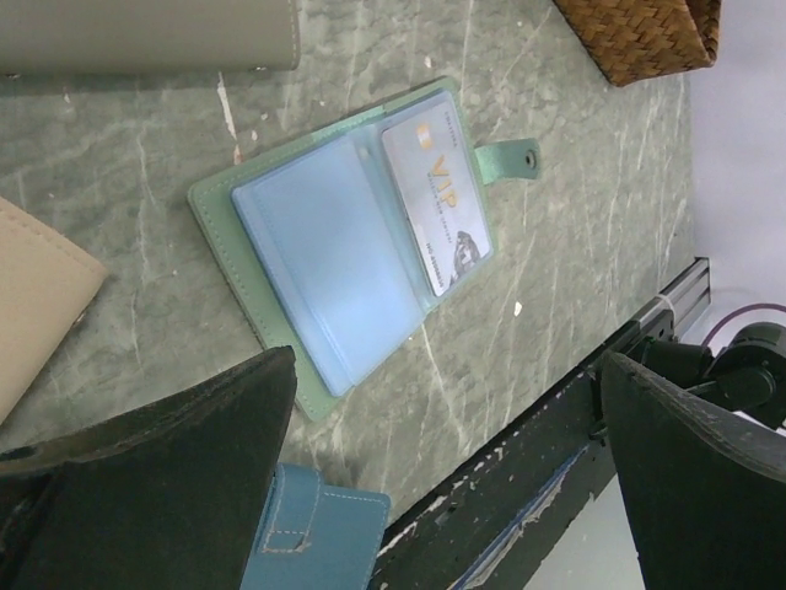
The whitish credit card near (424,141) has a depth from the camera of 10.1 inches.
For the fingers to line up with the basket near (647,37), the hand should shift 5.2 inches right.
The gripper's remaining advance to be level with the basket is 12.1 inches.
